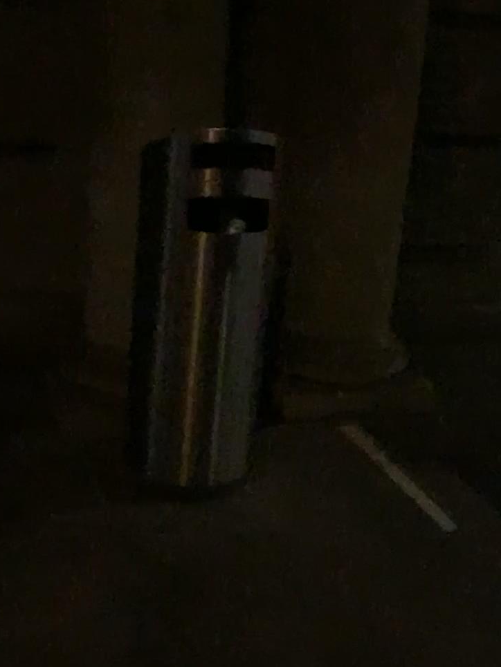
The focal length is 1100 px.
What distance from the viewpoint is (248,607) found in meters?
2.64

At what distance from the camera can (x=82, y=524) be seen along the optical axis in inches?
116

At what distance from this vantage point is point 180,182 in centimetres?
280

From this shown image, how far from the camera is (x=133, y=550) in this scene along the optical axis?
2.85m

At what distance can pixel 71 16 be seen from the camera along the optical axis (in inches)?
145

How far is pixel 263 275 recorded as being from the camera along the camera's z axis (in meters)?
3.40

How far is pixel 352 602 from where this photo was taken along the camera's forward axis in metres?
2.69

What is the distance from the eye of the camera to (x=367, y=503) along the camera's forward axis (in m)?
3.20

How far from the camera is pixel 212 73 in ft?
10.7

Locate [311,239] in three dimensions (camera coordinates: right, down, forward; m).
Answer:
(0.20, -0.31, 3.66)
